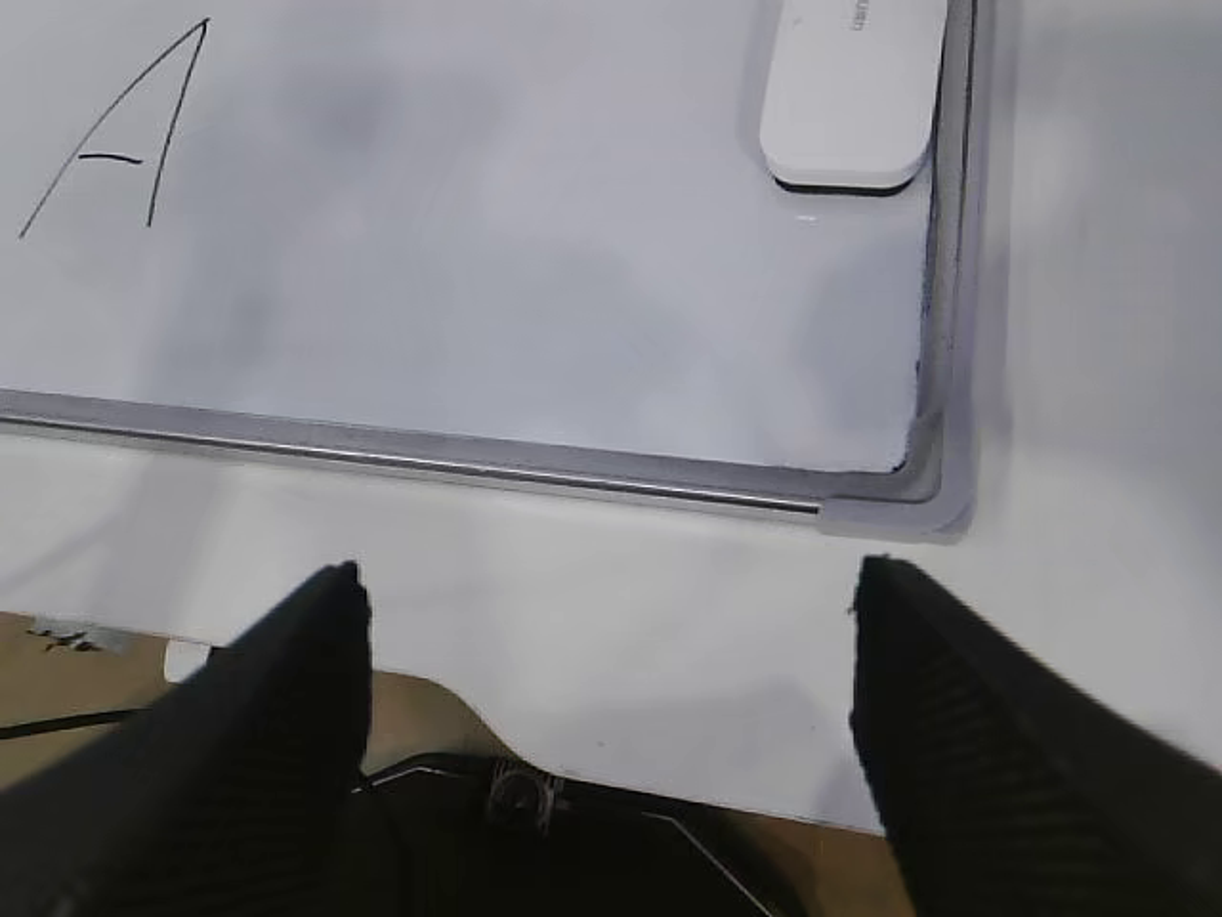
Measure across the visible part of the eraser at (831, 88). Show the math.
Real size ≈ 6.4 cm
Endpoints: (766, 81), (935, 101)
Size in pixels = √((935 - 766)² + (101 - 81)²) = 170 px
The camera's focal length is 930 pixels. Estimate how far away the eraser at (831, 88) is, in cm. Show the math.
Depth = focal length · real size / size in pixels = 930 · 6.4 / 170 = 35.0 cm
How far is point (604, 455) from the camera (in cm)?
35.6
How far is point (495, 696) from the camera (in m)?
0.339
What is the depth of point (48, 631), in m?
0.409
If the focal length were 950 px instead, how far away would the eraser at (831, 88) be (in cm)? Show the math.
Depth = focal length · real size / size in pixels = 950 · 6.4 / 170 = 35.8 cm
